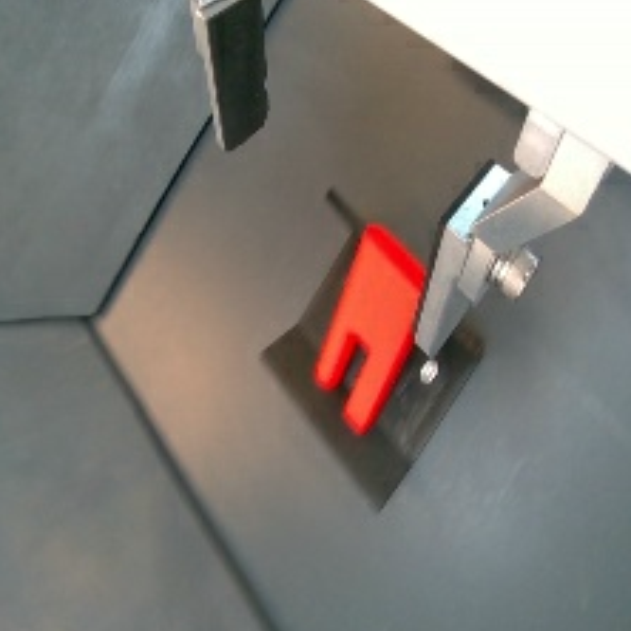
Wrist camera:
<question>Distance of point (365, 595) from the lens?</question>
<answer>Maybe 32.9 cm.</answer>
<question>From the camera, how far is point (325, 527)?</question>
<answer>Close to 34.4 cm.</answer>
<question>Based on this photo, what's the distance between point (143, 527) and point (322, 478)?</question>
<answer>Approximately 14.9 cm.</answer>
<question>Work out how far point (143, 527) is from the camera's viewpoint.</question>
<answer>I'd estimate 35.9 cm.</answer>
<question>How far does point (581, 470) lie from the point of view of this shot?</question>
<answer>Somewhere near 29.0 cm.</answer>
<question>How far is point (325, 527) away from point (365, 595)?</question>
<answer>They're about 4.6 cm apart.</answer>
<question>Measure how far point (120, 478) and point (581, 470) are from each other.</question>
<answer>Somewhere around 34.9 cm.</answer>
